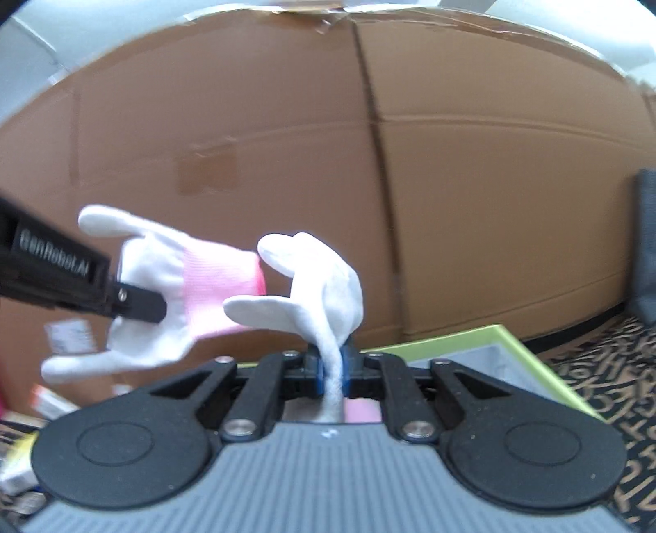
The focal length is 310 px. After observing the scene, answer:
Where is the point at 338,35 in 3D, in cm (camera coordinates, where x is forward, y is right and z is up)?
(24.0, 0.7, 26.3)

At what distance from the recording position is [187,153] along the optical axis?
240 mm

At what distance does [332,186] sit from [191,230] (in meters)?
0.135

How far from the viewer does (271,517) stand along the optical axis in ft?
0.128

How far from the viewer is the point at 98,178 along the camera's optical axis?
226 millimetres

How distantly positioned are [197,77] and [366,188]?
0.675 feet

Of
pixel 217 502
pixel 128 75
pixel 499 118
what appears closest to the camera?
pixel 217 502

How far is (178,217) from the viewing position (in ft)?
0.817

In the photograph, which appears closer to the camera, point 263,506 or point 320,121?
point 263,506

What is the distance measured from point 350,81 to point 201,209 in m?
0.190

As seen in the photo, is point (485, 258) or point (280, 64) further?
point (485, 258)

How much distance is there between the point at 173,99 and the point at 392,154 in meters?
0.224

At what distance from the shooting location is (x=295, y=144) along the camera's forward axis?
0.834ft

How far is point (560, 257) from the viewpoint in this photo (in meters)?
0.304

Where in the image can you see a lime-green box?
(509, 349)

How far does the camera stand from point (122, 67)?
0.668 ft

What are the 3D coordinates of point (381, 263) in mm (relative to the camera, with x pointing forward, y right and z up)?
(280, 47, 20)

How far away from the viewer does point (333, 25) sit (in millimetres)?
237
